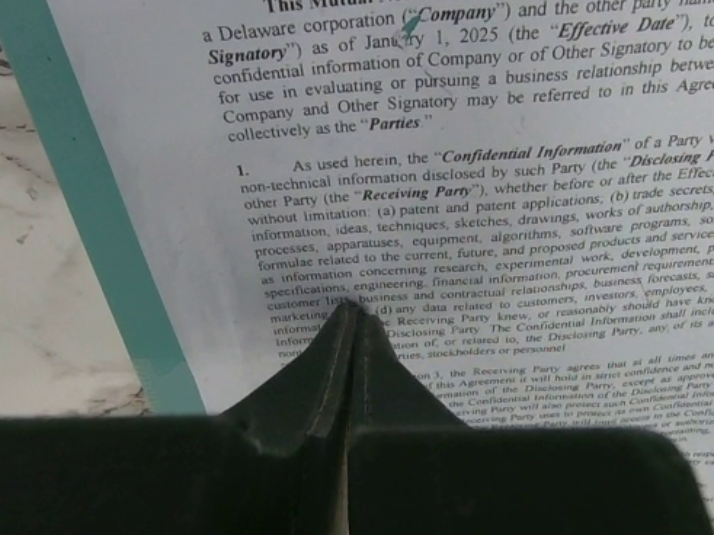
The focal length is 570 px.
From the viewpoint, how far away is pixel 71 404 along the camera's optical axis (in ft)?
0.558

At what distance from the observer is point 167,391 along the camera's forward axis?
16.7 centimetres

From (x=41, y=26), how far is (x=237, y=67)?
3.7 cm

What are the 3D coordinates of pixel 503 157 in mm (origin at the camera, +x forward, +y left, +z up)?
(123, -32, 24)

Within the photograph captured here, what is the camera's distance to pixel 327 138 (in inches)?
4.75

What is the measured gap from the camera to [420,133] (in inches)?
4.71

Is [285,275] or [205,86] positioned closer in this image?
[205,86]

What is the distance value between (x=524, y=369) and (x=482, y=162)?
0.068 metres

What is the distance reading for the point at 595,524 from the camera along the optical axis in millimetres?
30

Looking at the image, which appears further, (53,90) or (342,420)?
(53,90)

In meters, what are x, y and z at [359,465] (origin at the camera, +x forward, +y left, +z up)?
(0.032, 0.000, -0.011)

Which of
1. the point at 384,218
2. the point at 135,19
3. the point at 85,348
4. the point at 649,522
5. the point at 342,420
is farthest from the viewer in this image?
the point at 85,348

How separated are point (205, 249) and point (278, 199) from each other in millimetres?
23

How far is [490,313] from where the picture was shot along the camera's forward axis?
0.149m

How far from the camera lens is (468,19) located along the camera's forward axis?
0.106m

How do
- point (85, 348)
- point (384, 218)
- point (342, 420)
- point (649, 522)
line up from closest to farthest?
point (649, 522)
point (342, 420)
point (384, 218)
point (85, 348)

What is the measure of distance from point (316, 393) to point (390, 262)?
0.177ft

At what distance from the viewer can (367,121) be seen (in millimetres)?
118

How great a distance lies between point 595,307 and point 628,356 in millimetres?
23

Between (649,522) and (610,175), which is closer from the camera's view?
(649,522)

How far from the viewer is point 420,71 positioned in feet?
0.368

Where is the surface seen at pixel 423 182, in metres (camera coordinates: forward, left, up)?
(0.127, -0.015, 0.019)

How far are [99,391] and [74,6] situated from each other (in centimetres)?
10.6
